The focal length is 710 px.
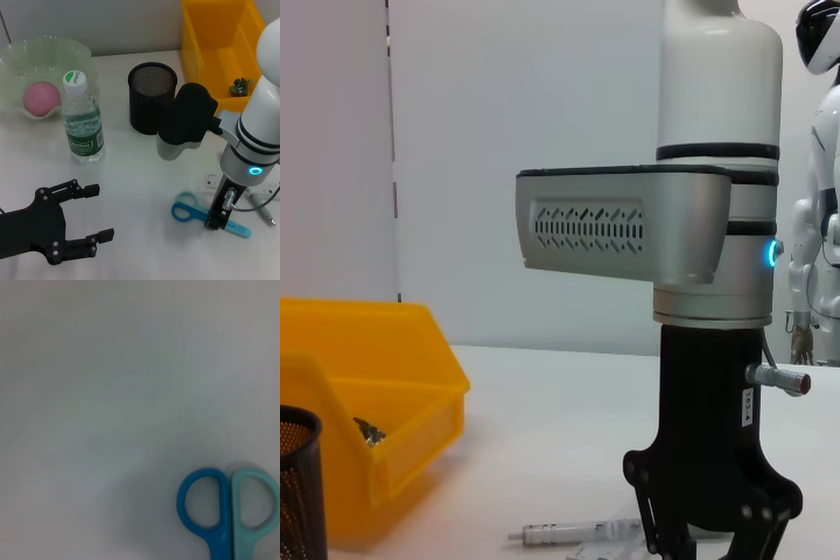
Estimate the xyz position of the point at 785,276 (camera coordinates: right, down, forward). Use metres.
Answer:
(0.789, -0.014, 2.463)

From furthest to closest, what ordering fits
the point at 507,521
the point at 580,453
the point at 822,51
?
the point at 822,51 → the point at 580,453 → the point at 507,521

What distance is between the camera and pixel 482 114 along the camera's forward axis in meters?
0.84

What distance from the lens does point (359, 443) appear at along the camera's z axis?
40.1cm

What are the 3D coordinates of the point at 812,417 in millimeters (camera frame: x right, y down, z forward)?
(223, 122, 623)

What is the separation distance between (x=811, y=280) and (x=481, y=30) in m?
1.68

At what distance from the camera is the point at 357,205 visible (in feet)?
2.63

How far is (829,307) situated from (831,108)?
1.751 feet

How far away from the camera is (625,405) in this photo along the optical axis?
0.66m

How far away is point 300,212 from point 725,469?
530 millimetres

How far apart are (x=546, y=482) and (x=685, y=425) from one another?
0.710ft

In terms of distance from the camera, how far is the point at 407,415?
1.747ft

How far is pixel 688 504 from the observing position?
12.59 inches

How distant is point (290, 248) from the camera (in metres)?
0.69

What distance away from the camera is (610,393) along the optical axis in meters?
0.69

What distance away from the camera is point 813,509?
46.3 cm

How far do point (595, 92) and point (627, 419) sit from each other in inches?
15.13

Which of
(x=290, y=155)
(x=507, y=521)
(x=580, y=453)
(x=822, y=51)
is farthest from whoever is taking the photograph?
(x=822, y=51)

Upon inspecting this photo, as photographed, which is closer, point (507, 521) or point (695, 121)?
point (695, 121)

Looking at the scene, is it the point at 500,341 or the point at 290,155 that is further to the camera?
the point at 500,341

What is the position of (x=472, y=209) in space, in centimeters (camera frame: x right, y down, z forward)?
(-10.5, -8.5, 85.7)

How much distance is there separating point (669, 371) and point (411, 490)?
0.26m
